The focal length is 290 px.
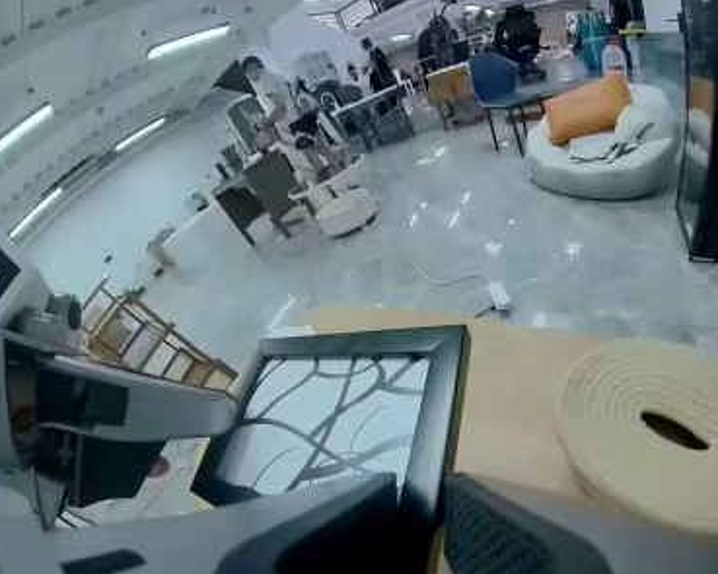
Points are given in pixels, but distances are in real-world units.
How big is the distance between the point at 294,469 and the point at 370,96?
15.661 feet

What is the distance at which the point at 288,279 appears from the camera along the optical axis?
2.181 meters

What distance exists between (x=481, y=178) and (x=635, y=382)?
2.083 meters

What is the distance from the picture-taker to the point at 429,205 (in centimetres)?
198.2

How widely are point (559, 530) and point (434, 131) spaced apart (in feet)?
14.756

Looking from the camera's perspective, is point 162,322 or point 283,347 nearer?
point 283,347

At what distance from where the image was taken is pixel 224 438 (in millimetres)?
158

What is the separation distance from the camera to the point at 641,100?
988 millimetres

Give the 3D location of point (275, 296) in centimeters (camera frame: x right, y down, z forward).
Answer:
(-59.1, 6.1, 208.5)

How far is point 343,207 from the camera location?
7.062 feet

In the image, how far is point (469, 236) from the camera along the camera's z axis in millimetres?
1448

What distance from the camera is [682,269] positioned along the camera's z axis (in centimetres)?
67.1

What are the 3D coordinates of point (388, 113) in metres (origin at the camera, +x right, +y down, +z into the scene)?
(0.364, -2.677, 4.272)

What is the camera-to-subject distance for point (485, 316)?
100.3cm

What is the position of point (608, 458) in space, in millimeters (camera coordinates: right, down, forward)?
(181, 124, 143)

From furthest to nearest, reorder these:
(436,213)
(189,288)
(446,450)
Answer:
1. (189,288)
2. (436,213)
3. (446,450)

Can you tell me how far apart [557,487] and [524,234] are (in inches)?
50.43

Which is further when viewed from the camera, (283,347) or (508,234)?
(508,234)

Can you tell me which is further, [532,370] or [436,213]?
[436,213]

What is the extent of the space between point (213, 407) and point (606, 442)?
274 millimetres

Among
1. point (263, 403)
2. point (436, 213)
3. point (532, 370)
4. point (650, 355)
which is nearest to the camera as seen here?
point (263, 403)

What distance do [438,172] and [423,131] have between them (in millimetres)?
2194

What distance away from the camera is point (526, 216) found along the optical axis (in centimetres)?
134.7
